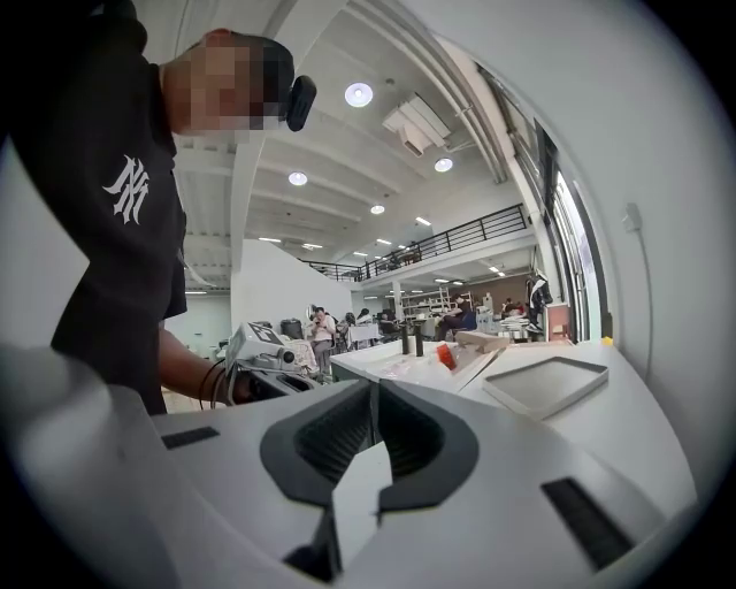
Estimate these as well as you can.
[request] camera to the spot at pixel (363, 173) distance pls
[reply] 4.642m
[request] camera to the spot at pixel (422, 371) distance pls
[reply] 0.744m
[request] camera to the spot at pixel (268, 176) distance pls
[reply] 3.916m
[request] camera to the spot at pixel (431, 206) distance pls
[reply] 5.276m
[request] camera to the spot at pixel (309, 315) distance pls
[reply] 4.779m
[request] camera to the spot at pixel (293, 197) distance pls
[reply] 4.949m
